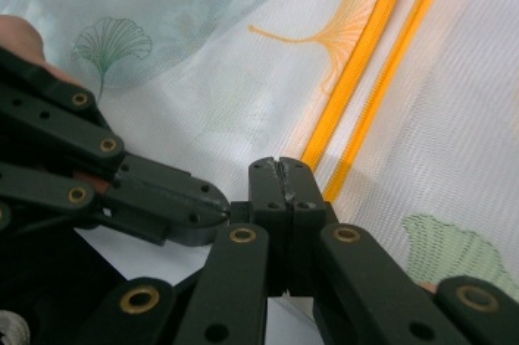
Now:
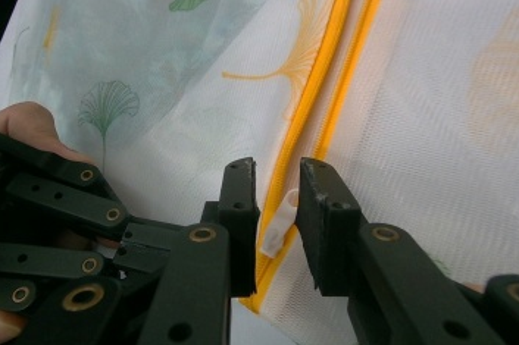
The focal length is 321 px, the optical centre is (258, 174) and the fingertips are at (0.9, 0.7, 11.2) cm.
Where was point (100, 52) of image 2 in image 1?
out of view
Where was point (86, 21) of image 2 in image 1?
out of view
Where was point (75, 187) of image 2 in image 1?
[65, 109]
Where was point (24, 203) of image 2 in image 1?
[0, 116]
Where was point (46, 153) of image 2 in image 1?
[33, 66]
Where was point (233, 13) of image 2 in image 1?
out of view
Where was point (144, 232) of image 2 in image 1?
[144, 168]
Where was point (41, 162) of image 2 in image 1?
[28, 74]
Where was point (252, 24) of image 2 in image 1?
out of view
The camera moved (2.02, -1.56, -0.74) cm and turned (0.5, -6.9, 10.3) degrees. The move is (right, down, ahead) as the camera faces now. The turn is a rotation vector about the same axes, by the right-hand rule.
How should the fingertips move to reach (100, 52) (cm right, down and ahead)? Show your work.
Match in image 1: out of view, so can't triangulate
Depth ~ 20.7 cm
Right of the camera ~ -10.3 cm
Down from the camera ~ -8.0 cm
From the fingertips = (right, down, depth) - fingertips = (-10.3, -8.0, 20.7) - (0.9, 0.7, 11.2) = (-11.2, -8.7, 9.5) cm
If I closed now, would that point be between the fingertips? no
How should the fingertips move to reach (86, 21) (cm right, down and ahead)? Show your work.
Match in image 1: out of view, so can't triangulate
Depth ~ 21.6 cm
Right of the camera ~ -11.7 cm
Down from the camera ~ -10.4 cm
From the fingertips = (right, down, depth) - fingertips = (-11.7, -10.4, 21.6) - (0.9, 0.7, 11.2) = (-12.6, -11.1, 10.4) cm
If I closed now, would that point be between the fingertips? no
